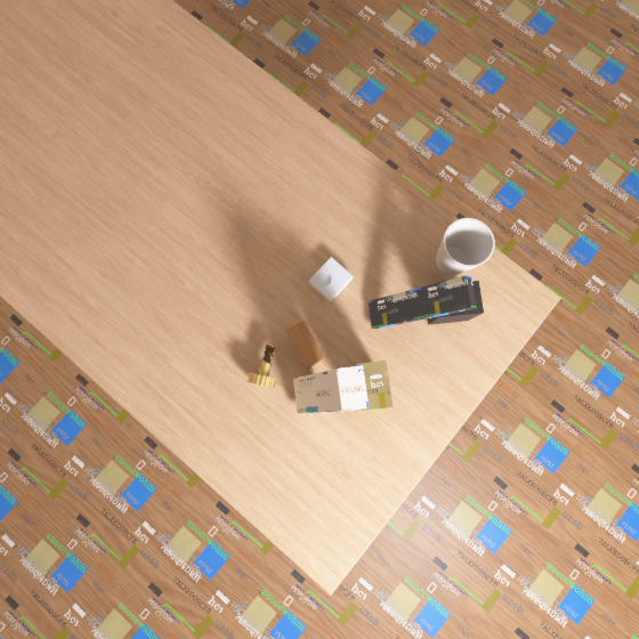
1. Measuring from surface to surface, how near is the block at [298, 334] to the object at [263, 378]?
2.9 centimeters.
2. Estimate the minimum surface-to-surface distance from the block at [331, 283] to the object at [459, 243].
15.7 centimeters.
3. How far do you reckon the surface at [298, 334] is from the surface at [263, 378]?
9.7 centimeters.
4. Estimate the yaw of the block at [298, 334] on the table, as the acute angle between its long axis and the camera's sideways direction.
61 degrees.
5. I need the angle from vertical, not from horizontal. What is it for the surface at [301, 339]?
90 degrees.
